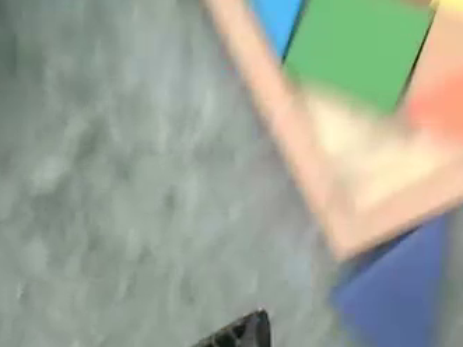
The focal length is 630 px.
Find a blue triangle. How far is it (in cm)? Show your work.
Position in the image: (386, 301)
Edges: (333, 296), (437, 309)
Size in the image = sqrt((437 - 333)^2 + (309 - 296)^2) = 105 px
Physical size: about 3.5 cm
Distance = focal length * physical size / size in the image = 630 * 3.5 / 105 = 21.0 cm
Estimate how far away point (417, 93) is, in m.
0.194
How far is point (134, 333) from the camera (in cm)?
20.3
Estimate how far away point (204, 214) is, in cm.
20.1
